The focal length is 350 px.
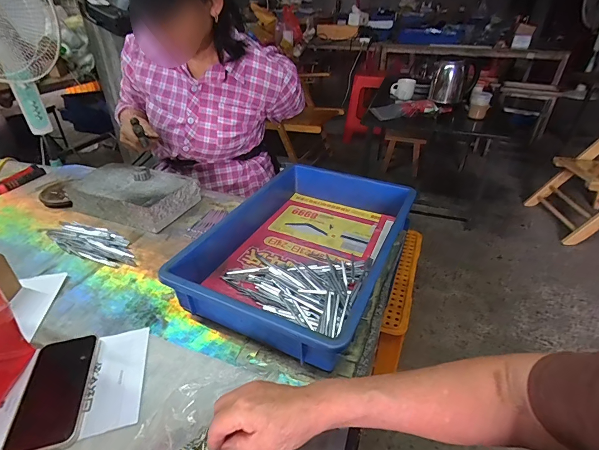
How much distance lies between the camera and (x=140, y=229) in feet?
2.32

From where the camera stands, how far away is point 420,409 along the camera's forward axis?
31.7cm

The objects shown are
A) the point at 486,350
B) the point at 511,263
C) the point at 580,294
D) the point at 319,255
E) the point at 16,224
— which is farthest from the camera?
the point at 511,263

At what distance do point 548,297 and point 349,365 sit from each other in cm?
108.1

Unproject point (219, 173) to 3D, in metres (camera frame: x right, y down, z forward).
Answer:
(-0.213, -0.136, 0.924)

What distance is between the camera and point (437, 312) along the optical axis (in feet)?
3.91

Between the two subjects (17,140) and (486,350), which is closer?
(486,350)

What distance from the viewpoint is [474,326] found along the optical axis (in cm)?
113.9

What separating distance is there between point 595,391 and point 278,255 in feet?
1.54

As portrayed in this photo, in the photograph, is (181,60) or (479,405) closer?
(479,405)

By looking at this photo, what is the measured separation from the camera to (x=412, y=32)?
2.00m

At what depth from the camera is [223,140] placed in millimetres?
833

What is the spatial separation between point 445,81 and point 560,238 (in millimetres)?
786

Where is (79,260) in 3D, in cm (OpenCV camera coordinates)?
(-39.0, 6.3, 61.9)

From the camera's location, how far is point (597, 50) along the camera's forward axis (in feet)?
6.45

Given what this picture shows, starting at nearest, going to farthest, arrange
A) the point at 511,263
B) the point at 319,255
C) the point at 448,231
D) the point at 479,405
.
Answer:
the point at 479,405
the point at 319,255
the point at 511,263
the point at 448,231

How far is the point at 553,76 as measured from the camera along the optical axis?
5.333ft

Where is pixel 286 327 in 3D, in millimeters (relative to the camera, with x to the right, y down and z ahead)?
(-15, 123, 420)

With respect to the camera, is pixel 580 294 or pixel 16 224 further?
pixel 580 294

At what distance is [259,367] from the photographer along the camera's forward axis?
45.8 centimetres

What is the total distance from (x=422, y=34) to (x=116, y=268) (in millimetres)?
2001

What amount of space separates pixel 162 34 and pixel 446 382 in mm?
731

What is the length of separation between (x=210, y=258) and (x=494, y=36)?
6.389ft
